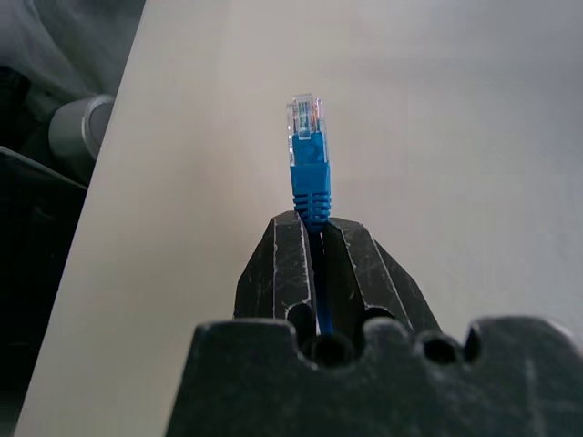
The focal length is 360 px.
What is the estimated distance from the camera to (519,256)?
125 millimetres

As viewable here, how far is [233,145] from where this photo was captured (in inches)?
6.48

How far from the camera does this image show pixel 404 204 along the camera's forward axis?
13.8cm

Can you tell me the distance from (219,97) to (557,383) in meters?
0.17

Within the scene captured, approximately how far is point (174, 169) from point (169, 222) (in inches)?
1.03

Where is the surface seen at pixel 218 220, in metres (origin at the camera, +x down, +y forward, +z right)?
(0.001, 0.148, -0.028)

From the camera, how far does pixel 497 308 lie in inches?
4.65

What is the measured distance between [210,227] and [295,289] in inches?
3.52

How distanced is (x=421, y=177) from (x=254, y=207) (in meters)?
0.07

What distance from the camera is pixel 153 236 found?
0.15 m

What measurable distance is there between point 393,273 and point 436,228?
0.232 ft

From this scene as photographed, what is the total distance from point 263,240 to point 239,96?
0.12m

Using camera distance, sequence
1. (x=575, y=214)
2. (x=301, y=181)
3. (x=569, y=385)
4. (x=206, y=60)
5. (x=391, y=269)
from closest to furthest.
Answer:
(x=569, y=385)
(x=391, y=269)
(x=301, y=181)
(x=575, y=214)
(x=206, y=60)

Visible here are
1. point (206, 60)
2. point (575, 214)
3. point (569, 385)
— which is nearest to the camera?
point (569, 385)

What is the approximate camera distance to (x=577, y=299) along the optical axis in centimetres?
11.6

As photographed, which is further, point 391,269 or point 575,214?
point 575,214

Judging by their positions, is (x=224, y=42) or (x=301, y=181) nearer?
(x=301, y=181)

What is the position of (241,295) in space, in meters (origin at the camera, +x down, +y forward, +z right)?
(0.015, 0.068, -0.009)

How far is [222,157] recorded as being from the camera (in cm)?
16.3

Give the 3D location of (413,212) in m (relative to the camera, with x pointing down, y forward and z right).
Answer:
(-0.002, 0.136, 0.048)

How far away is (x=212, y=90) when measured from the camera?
0.592ft

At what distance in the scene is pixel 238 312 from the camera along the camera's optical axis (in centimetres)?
6.5

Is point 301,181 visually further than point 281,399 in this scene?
Yes
